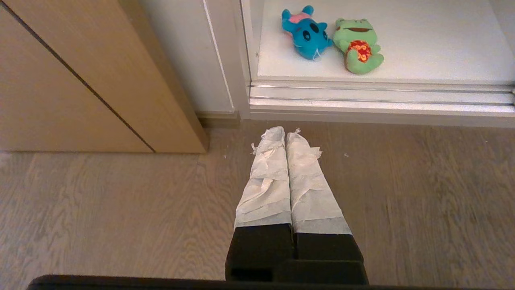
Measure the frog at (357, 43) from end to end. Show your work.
Real size ≈ 17.7 cm
Opposite edges: (345, 19), (371, 70)
Size in the image = sqrt((371 - 345)^2 + (70 - 19)^2) = 57 px
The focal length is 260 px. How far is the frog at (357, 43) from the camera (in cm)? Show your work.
Distance = focal length * real size / size in the image = 260 * 17.7 / 57 = 80.7 cm
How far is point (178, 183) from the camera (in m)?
0.776
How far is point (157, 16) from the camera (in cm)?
49.1
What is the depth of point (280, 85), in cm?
81.5
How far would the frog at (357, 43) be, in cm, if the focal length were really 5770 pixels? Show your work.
Distance = focal length * real size / size in the image = 5770 * 17.7 / 57 = 1791.7 cm
